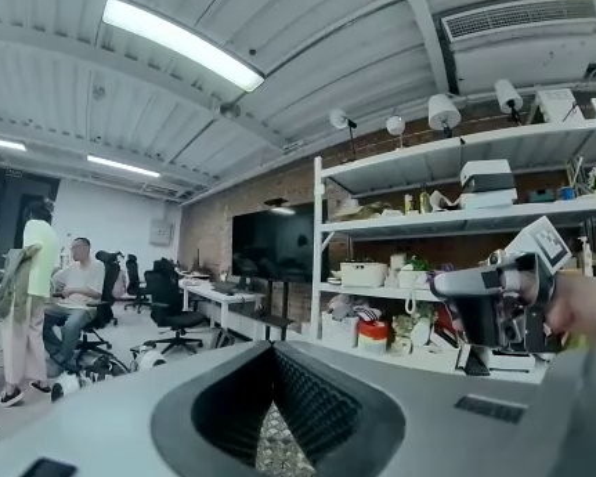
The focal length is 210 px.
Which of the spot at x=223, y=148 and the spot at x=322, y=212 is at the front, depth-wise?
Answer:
spot at x=322, y=212
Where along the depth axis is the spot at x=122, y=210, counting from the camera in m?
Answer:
3.53
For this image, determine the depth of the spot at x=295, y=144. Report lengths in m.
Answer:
2.53
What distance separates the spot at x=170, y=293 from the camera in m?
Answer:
2.34
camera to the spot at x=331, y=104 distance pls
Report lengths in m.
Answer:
2.13
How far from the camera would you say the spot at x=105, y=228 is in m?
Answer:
3.25
